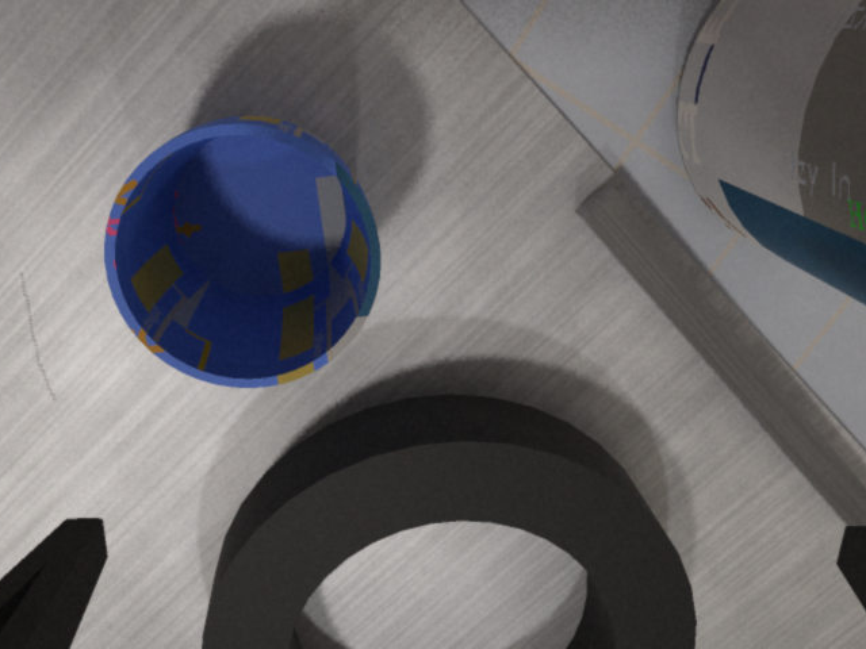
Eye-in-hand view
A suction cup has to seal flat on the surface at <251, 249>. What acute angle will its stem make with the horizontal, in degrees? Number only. 90
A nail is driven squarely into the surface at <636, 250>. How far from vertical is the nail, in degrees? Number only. 0
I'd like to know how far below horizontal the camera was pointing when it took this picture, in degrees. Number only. 69
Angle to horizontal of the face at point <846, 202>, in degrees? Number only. 90
